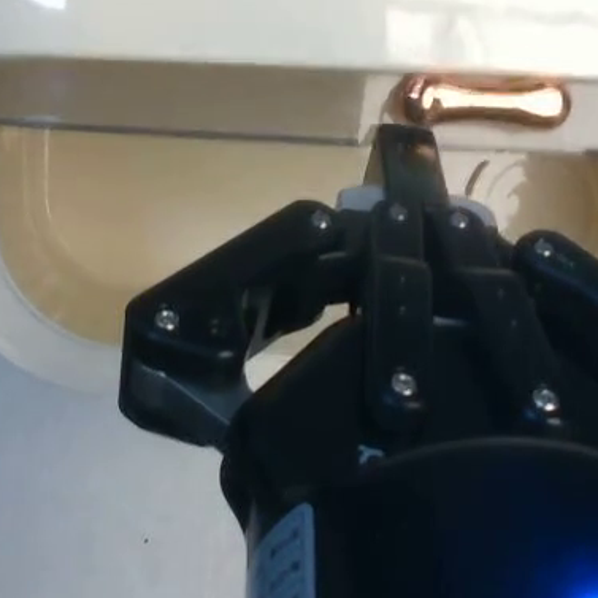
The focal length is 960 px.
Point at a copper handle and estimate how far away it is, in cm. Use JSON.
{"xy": [486, 100], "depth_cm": 24.4}
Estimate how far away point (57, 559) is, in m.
0.552
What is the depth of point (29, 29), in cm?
24.0
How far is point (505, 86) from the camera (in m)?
0.246
